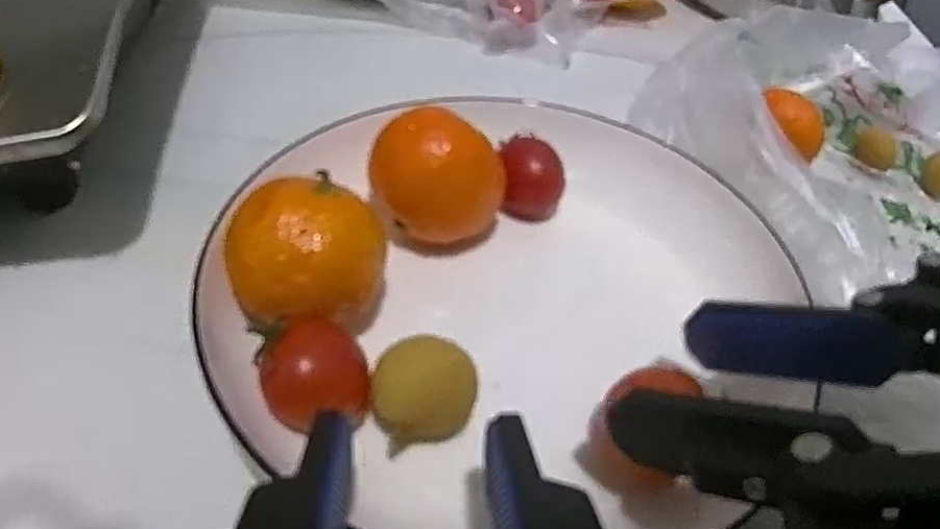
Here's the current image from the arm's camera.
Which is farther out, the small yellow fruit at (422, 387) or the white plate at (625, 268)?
the white plate

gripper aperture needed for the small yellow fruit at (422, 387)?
0.026 m wide.

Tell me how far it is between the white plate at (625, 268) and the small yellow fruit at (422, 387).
approx 0.098 m

